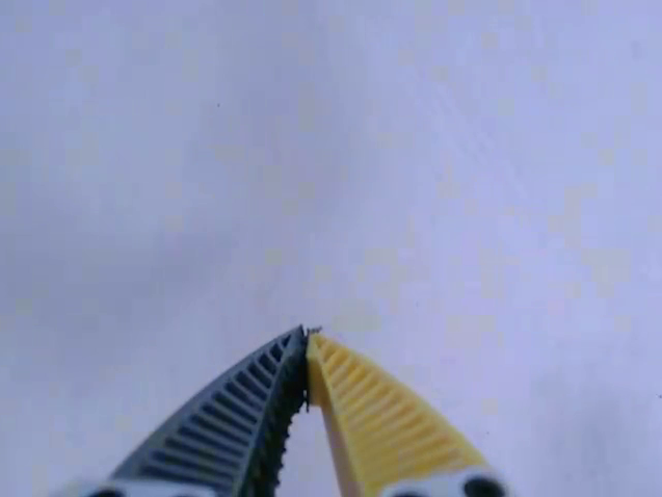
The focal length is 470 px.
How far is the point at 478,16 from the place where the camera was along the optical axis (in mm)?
209

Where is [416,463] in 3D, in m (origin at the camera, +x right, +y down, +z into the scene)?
(0.015, 0.039, 0.084)

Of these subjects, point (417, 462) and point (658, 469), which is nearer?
point (417, 462)

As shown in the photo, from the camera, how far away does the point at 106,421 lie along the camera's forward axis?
201mm

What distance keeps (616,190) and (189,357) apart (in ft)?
0.64

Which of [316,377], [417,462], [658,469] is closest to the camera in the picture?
[417,462]

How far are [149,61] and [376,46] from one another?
104mm

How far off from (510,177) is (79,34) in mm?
207

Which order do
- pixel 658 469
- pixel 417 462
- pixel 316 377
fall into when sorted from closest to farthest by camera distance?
pixel 417 462 → pixel 316 377 → pixel 658 469

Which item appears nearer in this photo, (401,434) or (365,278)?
(401,434)

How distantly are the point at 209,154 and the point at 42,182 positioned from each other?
0.08m

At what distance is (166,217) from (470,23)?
0.16 meters

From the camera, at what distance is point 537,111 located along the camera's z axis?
0.664 feet

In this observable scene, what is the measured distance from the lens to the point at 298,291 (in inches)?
7.90

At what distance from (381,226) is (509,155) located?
0.06m

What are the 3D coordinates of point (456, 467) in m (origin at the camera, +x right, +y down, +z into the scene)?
(0.022, 0.038, 0.082)

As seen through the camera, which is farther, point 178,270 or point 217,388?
point 178,270

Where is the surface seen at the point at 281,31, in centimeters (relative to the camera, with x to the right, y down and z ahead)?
(-2.3, -9.8, 21.4)

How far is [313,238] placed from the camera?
0.20 meters

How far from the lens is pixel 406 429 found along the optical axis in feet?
0.30

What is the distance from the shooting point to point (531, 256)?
0.20m

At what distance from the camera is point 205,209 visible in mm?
207

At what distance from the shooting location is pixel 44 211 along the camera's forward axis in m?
0.21
